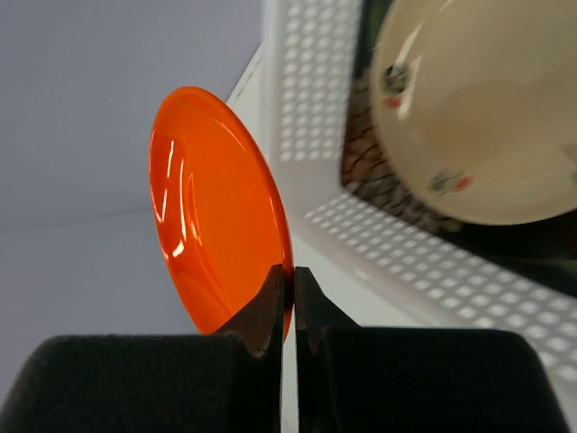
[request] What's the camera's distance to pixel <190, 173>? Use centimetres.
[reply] 20.0 centimetres
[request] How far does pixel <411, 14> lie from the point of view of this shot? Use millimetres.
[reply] 231 millimetres
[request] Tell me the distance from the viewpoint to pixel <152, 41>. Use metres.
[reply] 0.398 metres
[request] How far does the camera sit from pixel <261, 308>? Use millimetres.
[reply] 96 millimetres
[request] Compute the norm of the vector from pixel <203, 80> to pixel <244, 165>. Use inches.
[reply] 15.8 inches
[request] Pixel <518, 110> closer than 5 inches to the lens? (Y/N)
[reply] N
